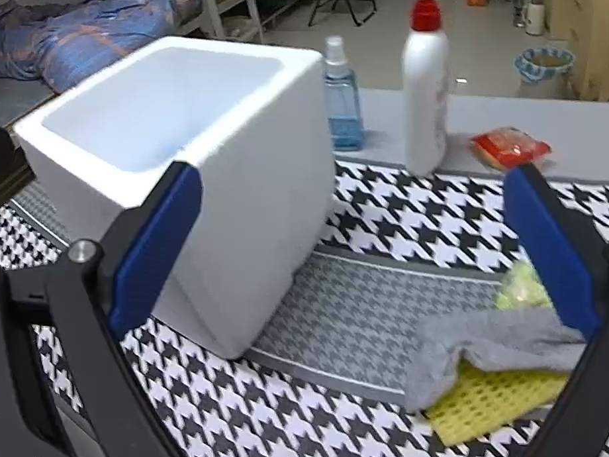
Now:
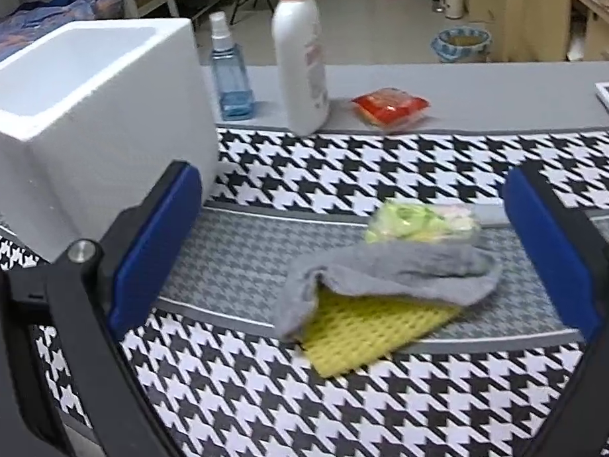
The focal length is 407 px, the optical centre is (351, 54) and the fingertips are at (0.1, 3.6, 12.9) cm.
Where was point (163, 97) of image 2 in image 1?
[289, 141]
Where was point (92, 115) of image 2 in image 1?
[216, 172]
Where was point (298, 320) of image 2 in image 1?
[436, 396]
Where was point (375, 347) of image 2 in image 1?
[504, 415]
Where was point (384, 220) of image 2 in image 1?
[519, 284]
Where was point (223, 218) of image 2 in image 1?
[336, 267]
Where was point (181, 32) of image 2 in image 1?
[312, 69]
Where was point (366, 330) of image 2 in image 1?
[497, 399]
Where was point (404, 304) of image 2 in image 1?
[537, 374]
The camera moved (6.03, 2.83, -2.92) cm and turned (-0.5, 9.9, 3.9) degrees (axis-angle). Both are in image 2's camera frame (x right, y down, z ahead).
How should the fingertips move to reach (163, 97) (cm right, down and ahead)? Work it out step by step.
In image 1: (289, 141)
Lens distortion: too large to triangulate
Depth ≈ 28.0 cm
Right of the camera ≈ -14.1 cm
Down from the camera ≈ 3.2 cm
Offset = (right, down, depth) − fingertips = (-14.1, 3.2, 28.0) − (0.1, 3.6, 12.9) = (-14.2, -0.4, 15.1) cm
Between the fingers? no
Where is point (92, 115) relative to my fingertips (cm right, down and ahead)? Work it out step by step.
In image 1: (216, 172)
Lens distortion: large, but it mostly cancels out here
With the camera's turn undone = (216, 172) rotated by (0.5, -9.9, -3.9) degrees = (142, 189)
Parallax in y = 189 − 115 = 74 px
Pixels from centre = 189 − 54 = 135 px
Depth = (focal length × move down − pixels from centre × move ahead) / parallax = (407 × 2.83 − 135 × (-2.92)) / 74 = (1151.81 − (-394.2)) / 74 = 1546.01 / 74 = 20.9 cm
Right of the camera ≈ -15.8 cm
Down from the camera ≈ 3.7 cm
Offset = (right, down, depth) − fingertips = (-15.8, 3.7, 20.9) − (0.1, 3.6, 12.9) = (-15.9, 0.1, 8.0) cm
Between the fingers? no
